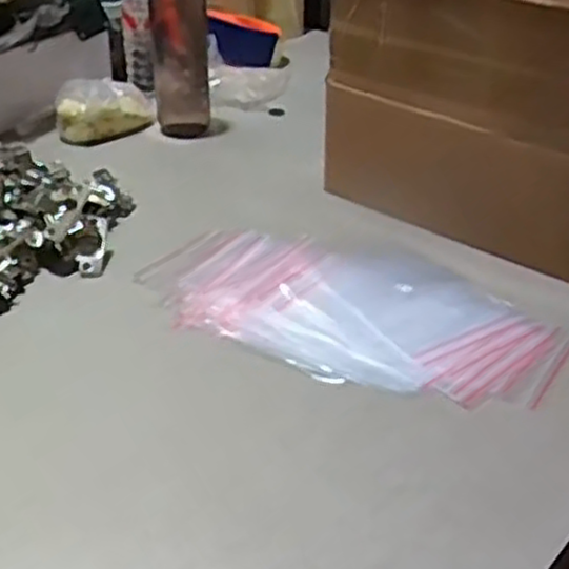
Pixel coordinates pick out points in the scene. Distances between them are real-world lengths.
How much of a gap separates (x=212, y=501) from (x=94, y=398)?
14.0 centimetres

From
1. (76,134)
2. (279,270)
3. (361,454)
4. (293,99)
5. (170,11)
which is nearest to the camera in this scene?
(361,454)

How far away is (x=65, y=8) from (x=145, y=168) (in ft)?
0.748

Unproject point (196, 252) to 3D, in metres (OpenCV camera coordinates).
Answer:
(-0.082, -0.029, 0.764)

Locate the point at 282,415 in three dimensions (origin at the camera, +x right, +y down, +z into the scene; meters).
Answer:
(-0.001, 0.093, 0.577)

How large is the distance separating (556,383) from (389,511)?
195mm

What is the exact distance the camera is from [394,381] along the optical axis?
0.622 meters

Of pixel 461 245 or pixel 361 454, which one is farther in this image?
pixel 461 245

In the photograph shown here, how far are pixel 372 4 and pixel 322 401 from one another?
41.7cm

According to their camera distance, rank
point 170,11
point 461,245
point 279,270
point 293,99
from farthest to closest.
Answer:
point 293,99, point 170,11, point 461,245, point 279,270

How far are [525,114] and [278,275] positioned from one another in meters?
0.280

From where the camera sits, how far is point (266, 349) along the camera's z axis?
0.654 meters

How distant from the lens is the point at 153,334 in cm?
67.8

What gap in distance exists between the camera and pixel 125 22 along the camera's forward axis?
1.082 metres

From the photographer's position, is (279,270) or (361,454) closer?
(361,454)

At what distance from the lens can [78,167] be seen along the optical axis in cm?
102.7

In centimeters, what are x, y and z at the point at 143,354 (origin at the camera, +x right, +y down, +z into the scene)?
(-11.1, 5.6, 65.1)

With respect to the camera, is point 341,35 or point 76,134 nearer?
point 341,35

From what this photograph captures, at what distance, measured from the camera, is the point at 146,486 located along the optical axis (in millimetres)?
522

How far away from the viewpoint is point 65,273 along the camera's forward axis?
0.760m

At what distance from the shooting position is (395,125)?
843 millimetres

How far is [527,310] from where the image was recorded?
742 mm

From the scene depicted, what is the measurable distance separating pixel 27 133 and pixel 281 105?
0.338 meters
